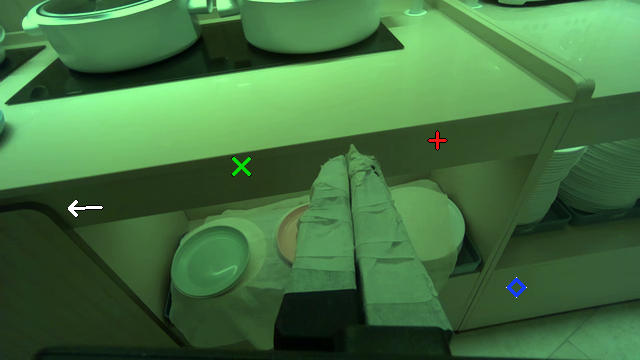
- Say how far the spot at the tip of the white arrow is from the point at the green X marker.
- 0.258 m
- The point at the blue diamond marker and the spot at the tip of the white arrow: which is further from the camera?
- the point at the blue diamond marker
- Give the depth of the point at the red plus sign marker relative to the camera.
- 0.470 m
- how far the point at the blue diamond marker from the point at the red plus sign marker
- 0.674 m
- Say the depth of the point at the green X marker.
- 0.449 m
